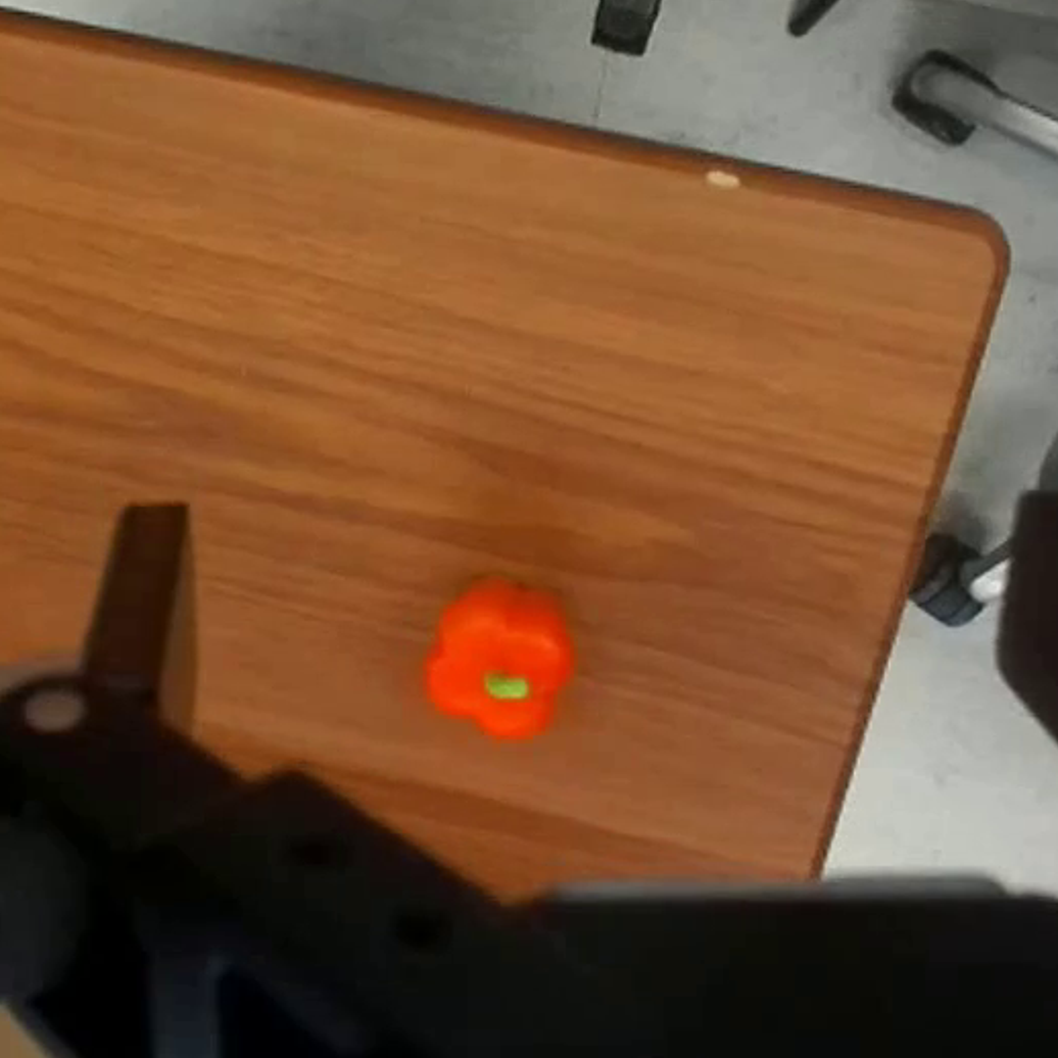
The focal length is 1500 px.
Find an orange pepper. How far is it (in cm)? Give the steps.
Pixel: (495, 660)
Opposite edges: (477, 724), (525, 589)
Apparent span = √((525 − 477)² + (724 − 589)²) = 143 px
Physical span ≈ 4.9 cm
Depth = focal length × physical span / apparent span = 1500 × 4.9 / 143 = 51.4 cm
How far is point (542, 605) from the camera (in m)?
0.522
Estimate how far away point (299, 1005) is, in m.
0.084
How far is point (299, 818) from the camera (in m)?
0.094
